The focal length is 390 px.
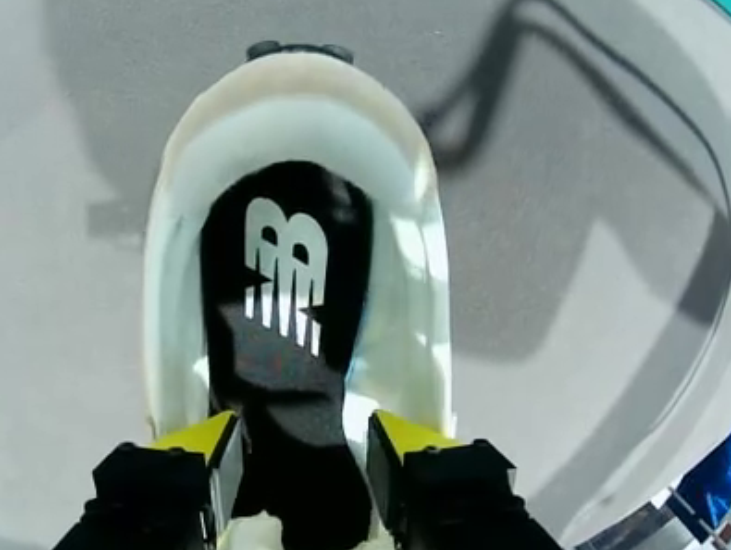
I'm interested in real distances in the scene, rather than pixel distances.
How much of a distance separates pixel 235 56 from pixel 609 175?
8.57 inches

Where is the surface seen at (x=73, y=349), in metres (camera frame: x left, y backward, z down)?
(0.151, -0.161, 0.040)

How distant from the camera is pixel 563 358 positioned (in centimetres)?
23.1

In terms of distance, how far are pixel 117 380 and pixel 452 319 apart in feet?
0.592

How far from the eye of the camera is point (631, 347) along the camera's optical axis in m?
0.250

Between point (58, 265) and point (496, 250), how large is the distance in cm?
22.3

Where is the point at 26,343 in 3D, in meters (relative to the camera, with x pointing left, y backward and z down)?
(0.183, -0.154, 0.039)

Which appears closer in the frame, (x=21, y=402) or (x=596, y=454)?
(x=21, y=402)

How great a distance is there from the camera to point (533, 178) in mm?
192

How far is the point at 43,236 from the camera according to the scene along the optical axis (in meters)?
0.143

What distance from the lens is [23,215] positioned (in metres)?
0.137

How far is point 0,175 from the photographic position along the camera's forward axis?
128mm

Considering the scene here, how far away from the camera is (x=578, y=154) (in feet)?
0.639

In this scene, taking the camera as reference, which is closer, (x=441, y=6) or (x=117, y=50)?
(x=117, y=50)

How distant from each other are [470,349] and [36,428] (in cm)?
27.0

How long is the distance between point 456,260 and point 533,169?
66 mm

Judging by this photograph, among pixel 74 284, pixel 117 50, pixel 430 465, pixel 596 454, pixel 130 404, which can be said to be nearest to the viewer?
pixel 430 465

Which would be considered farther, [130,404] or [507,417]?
[507,417]

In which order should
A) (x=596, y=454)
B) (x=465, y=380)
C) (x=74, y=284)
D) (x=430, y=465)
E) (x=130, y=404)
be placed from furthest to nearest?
(x=596, y=454), (x=465, y=380), (x=130, y=404), (x=74, y=284), (x=430, y=465)

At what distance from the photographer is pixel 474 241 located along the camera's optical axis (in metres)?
0.194

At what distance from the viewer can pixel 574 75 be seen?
182 mm

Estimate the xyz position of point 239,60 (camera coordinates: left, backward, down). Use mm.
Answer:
(52, -146, -94)

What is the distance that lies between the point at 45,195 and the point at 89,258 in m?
0.040
